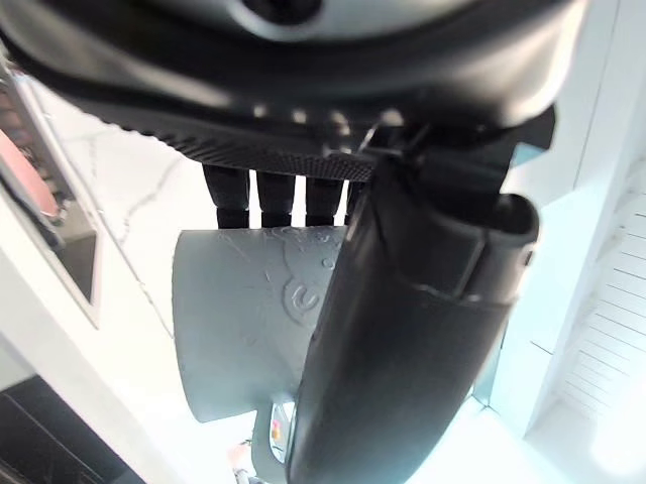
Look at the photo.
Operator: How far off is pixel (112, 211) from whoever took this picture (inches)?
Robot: 32.3 in
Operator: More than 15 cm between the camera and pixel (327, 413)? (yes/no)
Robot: no
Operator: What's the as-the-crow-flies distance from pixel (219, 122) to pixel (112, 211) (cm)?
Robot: 96.7 cm
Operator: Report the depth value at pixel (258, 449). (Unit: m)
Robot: 0.094 m
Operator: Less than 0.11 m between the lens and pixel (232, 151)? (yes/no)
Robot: yes
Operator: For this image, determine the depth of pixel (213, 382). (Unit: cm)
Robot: 9.4 cm
